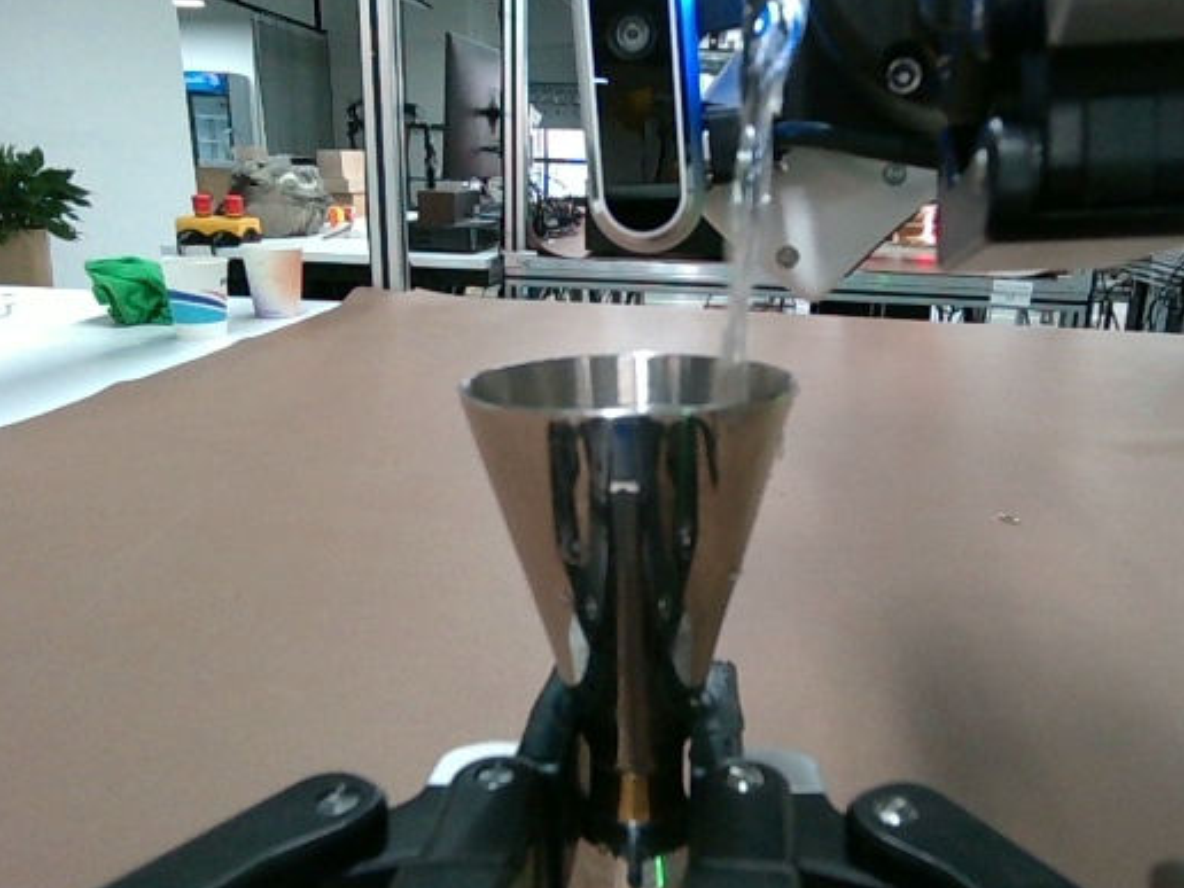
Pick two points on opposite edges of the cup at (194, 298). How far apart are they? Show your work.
Physical span ≈ 5.9 cm
Endpoints: (168, 298), (226, 298)
Span in the image = 226 - 168 = 58 px
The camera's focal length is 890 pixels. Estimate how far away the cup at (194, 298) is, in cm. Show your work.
Depth = focal length · physical span / span in the image = 890 · 5.9 / 58 = 90.5 cm
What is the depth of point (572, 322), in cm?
108.4
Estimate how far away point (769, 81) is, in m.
0.20
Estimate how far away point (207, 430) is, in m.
0.63
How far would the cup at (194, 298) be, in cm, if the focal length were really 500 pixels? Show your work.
Depth = focal length · physical span / span in the image = 500 · 5.9 / 58 = 50.9 cm
